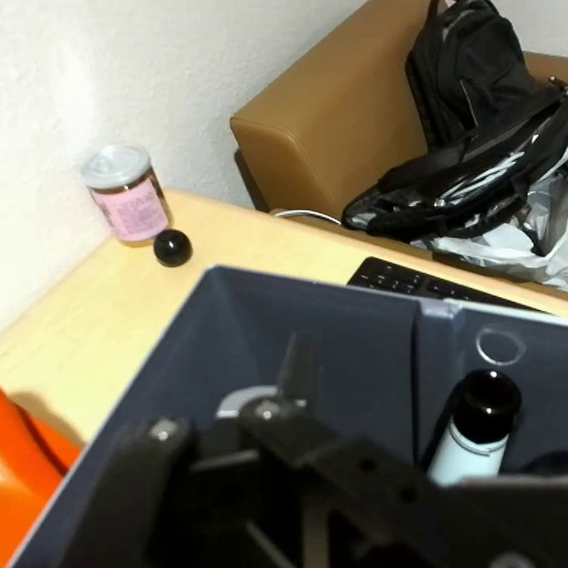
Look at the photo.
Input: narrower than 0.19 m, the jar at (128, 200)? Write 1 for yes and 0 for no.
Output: 1
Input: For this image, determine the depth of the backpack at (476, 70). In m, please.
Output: 1.008 m.
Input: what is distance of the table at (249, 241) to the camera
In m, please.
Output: 0.792 m or so.
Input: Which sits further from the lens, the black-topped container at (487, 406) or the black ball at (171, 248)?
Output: That would be the black ball.
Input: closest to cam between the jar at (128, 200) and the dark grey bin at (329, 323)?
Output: The dark grey bin is in front.
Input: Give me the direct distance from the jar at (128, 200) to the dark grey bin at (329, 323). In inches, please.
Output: Estimated: 22.8 in.
